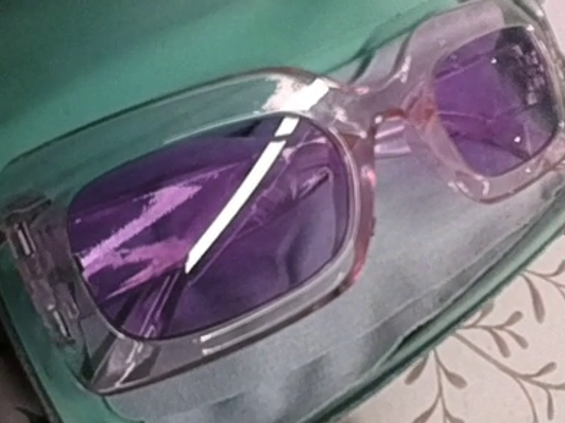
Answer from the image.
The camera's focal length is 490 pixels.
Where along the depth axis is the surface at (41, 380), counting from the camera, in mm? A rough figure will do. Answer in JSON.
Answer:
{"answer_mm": 81}
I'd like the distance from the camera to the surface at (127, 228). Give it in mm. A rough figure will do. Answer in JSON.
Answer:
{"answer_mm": 78}
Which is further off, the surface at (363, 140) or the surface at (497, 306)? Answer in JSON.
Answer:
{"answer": "surface at (497, 306)"}
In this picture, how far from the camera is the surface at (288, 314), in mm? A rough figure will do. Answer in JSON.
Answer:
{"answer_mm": 88}
